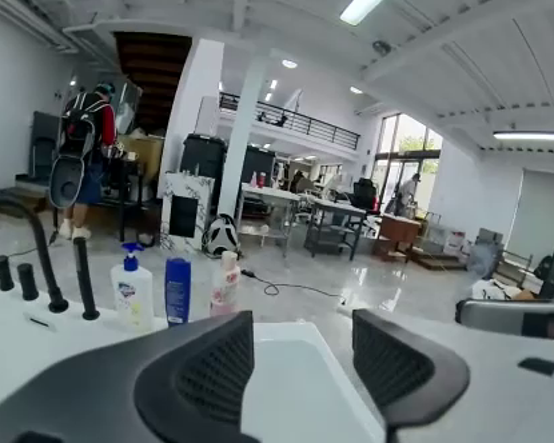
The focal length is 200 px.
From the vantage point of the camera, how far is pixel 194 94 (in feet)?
8.866

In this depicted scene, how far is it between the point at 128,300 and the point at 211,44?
12.322 feet

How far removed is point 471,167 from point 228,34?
6.113 meters

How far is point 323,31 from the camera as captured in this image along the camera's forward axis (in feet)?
6.168

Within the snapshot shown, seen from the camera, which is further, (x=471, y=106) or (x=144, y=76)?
(x=144, y=76)

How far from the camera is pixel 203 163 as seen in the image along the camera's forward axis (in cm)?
264.7

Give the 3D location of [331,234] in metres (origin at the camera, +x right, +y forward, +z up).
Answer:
(0.877, 3.153, -0.208)

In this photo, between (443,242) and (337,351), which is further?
(443,242)

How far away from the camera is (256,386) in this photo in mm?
349

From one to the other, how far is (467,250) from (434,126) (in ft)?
9.858

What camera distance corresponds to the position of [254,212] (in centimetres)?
306.7

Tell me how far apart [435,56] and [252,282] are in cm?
335.9

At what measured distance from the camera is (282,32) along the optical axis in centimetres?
209.1

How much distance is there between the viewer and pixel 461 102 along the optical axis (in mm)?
2166

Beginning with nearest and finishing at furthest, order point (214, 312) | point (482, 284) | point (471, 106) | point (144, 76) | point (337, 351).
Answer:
point (214, 312) < point (337, 351) < point (482, 284) < point (471, 106) < point (144, 76)

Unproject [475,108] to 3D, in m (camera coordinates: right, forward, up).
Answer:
(3.270, 2.118, 1.912)

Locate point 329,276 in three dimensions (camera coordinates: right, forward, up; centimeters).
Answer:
(58.7, 221.3, -64.2)

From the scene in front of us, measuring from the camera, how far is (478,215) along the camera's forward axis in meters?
3.559

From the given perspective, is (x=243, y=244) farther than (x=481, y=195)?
No

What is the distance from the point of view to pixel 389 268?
2.773 meters

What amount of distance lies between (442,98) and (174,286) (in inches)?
162.68

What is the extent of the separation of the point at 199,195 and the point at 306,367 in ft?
6.370

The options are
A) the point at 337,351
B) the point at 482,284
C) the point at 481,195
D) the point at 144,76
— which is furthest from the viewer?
the point at 481,195
